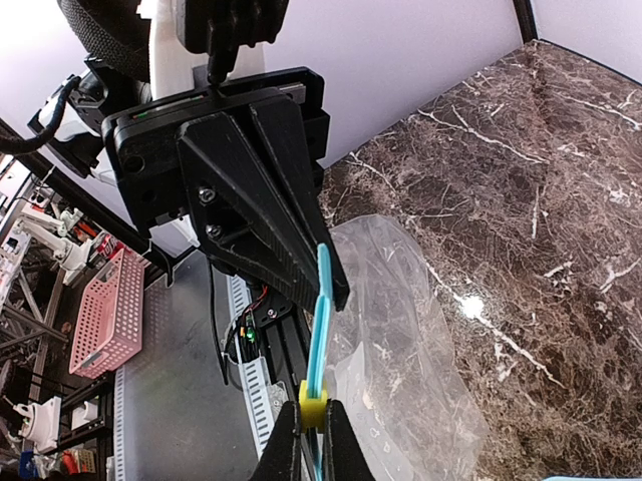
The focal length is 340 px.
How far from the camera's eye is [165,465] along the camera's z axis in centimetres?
45.3

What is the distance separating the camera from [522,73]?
524 mm

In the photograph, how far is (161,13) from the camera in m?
0.093

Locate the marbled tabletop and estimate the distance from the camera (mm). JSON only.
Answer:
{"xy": [542, 200], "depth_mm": 384}

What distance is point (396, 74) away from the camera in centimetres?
61.3

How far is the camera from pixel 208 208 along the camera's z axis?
129 mm

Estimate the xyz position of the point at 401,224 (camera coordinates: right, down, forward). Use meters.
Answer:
(0.132, -0.024, 0.494)

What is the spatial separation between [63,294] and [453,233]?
4033 mm

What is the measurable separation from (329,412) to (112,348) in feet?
2.277

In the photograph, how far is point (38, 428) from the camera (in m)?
0.603

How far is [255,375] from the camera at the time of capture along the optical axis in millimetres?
475

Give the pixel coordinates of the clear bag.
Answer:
[401,331]

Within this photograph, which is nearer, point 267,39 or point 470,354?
point 267,39

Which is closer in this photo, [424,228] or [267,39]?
[267,39]

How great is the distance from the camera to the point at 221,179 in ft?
0.352

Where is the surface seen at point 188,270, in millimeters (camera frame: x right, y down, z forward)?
(-272, 64, 723)

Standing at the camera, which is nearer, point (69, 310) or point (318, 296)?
point (318, 296)

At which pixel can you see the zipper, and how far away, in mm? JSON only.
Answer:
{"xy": [323, 301], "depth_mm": 98}

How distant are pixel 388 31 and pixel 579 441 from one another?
68.3 centimetres

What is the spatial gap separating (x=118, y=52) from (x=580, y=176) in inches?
20.49
